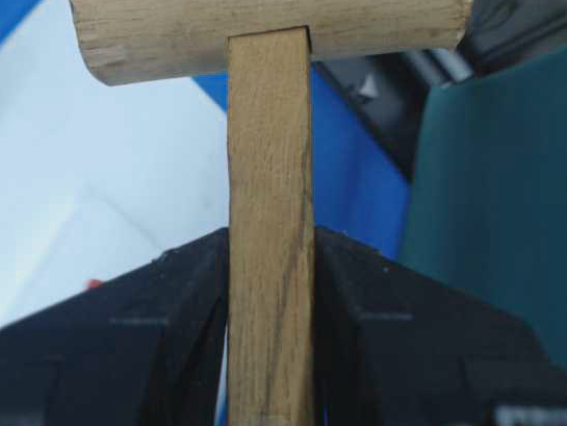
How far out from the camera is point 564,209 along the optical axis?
465 mm

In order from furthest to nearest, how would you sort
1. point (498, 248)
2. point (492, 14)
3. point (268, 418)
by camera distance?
1. point (492, 14)
2. point (498, 248)
3. point (268, 418)

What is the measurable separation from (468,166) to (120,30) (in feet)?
1.467

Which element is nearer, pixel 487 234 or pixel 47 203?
pixel 47 203

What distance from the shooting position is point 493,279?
1.591 feet

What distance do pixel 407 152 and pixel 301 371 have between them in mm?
559

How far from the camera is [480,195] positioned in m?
0.532

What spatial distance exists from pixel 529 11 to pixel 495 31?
0.098 meters

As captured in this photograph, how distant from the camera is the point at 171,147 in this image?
17.56 inches

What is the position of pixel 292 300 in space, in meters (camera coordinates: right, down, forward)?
(0.002, 0.016, 0.127)

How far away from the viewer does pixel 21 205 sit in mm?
351

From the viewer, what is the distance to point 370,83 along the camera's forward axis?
657 mm

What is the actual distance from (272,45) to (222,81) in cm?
37.2

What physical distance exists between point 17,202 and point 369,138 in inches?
14.96

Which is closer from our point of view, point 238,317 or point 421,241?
point 238,317

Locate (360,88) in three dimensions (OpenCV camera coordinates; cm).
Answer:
(7.3, -11.8, 64.1)

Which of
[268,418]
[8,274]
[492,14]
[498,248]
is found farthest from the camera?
[492,14]

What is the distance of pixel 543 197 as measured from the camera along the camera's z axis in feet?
1.587

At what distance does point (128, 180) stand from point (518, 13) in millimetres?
1618

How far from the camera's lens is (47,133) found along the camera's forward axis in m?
0.379

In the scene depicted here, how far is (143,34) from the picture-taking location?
15.4cm

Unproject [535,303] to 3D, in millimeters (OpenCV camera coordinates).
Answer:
(167, 60, 450)

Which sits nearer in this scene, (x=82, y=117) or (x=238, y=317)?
(x=238, y=317)
